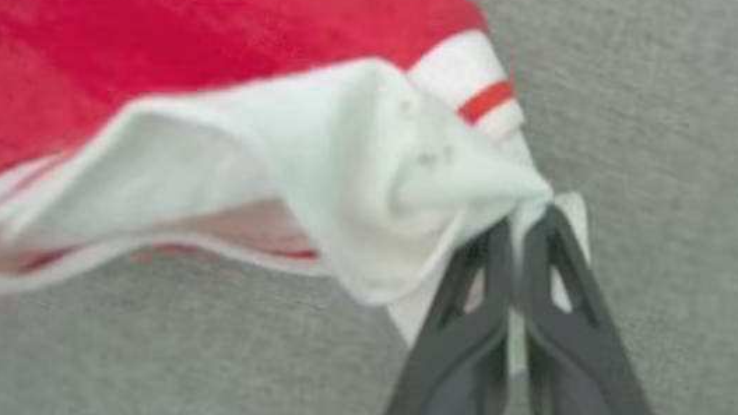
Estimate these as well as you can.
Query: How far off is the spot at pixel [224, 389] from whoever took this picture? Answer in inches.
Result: 6.8 inches
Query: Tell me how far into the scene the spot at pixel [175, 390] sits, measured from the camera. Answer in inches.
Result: 6.8 inches
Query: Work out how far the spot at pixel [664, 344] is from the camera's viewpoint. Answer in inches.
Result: 6.5 inches
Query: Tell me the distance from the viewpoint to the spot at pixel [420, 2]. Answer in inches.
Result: 5.8 inches
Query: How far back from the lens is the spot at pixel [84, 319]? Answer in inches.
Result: 6.9 inches
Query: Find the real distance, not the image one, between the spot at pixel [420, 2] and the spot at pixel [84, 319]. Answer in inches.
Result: 4.2 inches
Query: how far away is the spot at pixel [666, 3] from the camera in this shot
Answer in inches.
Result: 6.3 inches
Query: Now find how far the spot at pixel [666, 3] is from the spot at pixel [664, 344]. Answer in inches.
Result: 3.4 inches
